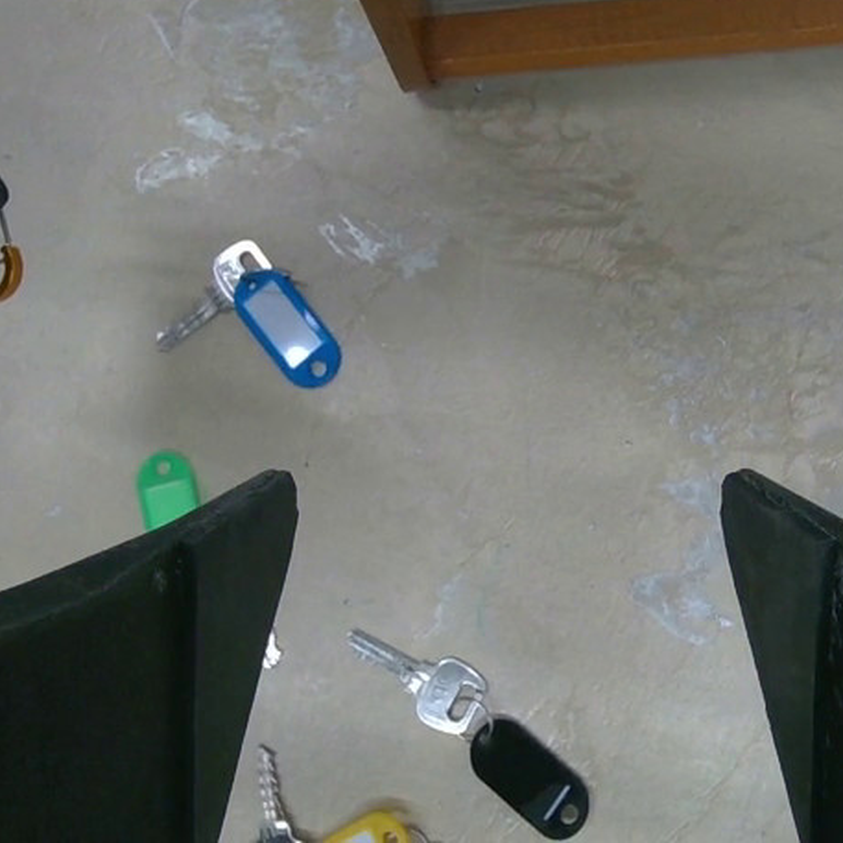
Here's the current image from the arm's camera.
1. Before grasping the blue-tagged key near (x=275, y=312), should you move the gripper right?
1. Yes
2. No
2. No
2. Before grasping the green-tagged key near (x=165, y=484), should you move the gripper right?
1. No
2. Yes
1. No
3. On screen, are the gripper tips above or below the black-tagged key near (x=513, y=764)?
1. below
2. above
2. above
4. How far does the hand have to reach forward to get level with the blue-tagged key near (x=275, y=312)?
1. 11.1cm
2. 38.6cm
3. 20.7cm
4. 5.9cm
1. 11.1cm
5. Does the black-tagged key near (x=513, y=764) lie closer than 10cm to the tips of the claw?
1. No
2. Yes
1. No
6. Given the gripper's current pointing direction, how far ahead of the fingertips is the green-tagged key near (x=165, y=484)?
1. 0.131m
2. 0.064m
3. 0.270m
2. 0.064m
